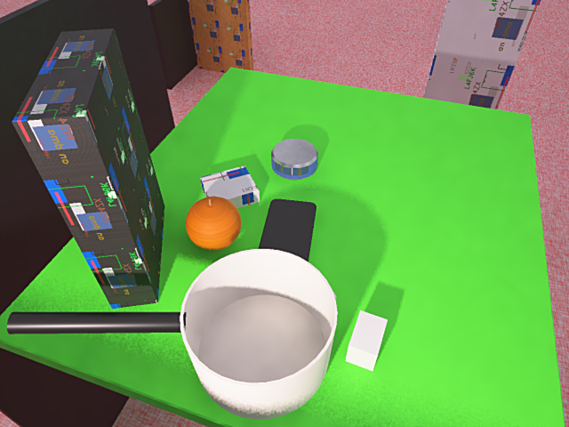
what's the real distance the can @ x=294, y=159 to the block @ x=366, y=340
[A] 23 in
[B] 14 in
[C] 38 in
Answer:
[B] 14 in
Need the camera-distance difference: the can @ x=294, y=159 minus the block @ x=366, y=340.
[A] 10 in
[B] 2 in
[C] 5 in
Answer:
[A] 10 in
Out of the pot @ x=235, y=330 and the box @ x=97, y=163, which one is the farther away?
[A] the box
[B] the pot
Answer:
[B] the pot
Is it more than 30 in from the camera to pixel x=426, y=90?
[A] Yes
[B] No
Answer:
[A] Yes
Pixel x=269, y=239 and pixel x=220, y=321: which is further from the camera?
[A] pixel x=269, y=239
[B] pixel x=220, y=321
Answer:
[A] pixel x=269, y=239
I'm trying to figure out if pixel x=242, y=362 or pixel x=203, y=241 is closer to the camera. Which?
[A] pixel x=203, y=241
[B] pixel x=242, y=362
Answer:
[B] pixel x=242, y=362
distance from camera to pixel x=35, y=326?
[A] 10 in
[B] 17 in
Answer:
[B] 17 in
